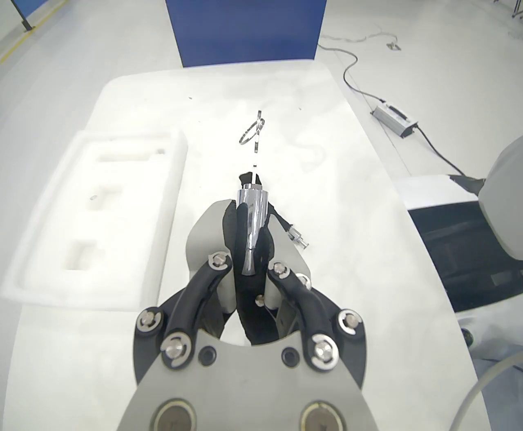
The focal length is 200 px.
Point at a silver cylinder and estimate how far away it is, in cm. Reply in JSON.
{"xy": [251, 195], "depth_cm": 11.2}
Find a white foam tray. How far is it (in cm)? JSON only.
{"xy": [95, 241], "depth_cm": 26.4}
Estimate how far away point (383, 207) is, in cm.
31.3
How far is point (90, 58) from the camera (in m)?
1.78
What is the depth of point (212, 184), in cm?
34.1
